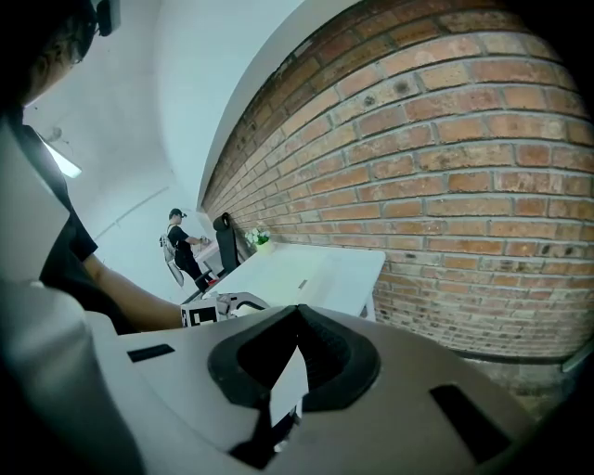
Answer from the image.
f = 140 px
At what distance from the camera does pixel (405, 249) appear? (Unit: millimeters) about 399 millimeters
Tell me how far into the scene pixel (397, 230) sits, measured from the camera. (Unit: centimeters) about 38.9 centimeters
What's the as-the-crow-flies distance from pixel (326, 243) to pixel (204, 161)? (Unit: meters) about 0.875 meters
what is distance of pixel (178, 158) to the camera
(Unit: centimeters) about 119.6 centimeters
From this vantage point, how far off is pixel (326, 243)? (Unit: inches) about 25.7 inches
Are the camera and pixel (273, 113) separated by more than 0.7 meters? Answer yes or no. no
